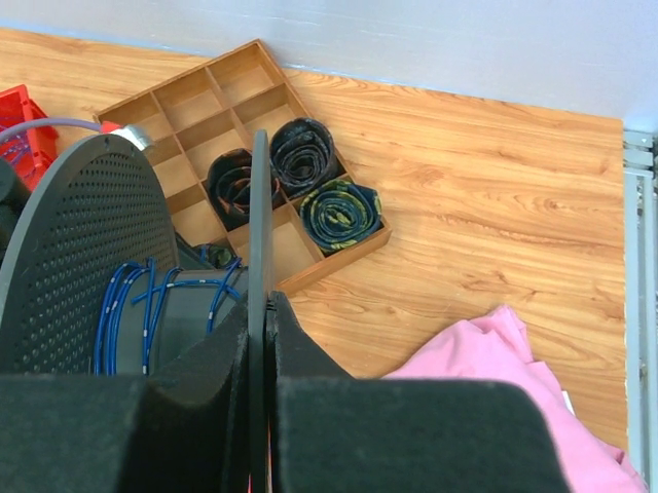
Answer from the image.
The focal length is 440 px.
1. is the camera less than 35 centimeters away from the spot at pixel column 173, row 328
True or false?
True.
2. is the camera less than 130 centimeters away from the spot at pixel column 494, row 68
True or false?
True.
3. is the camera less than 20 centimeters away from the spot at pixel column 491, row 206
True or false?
False.
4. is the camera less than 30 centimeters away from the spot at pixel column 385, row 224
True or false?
False.
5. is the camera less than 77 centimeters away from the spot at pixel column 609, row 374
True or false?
True.
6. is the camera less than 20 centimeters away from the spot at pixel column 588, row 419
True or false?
False.
